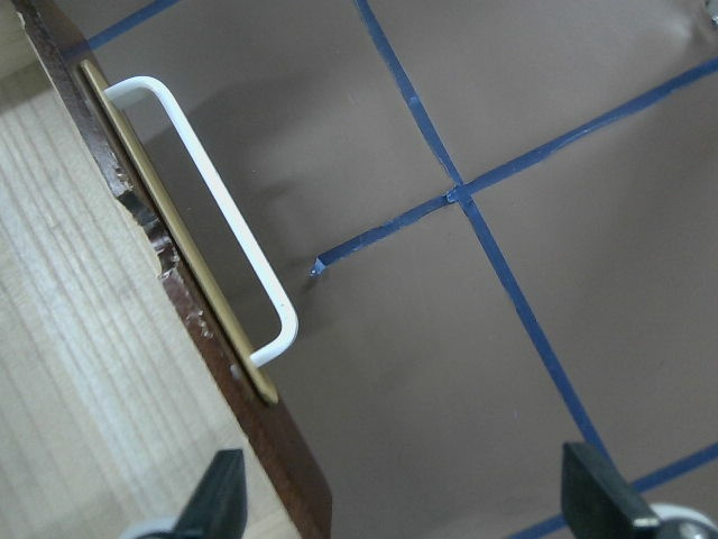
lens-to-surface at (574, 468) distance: 137 millimetres
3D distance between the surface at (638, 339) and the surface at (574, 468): 268 millimetres
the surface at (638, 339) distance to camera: 366 millimetres
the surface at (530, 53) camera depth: 385 millimetres
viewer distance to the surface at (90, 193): 302 millimetres
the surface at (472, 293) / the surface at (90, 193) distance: 259 millimetres
